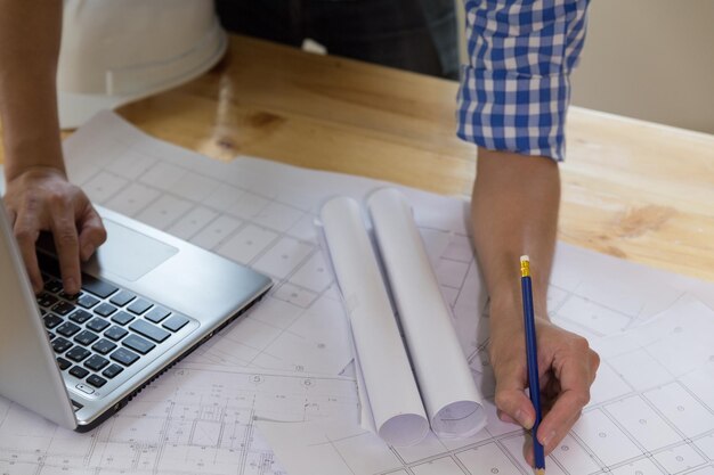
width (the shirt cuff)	0.13 m.
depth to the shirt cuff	1.79 m.
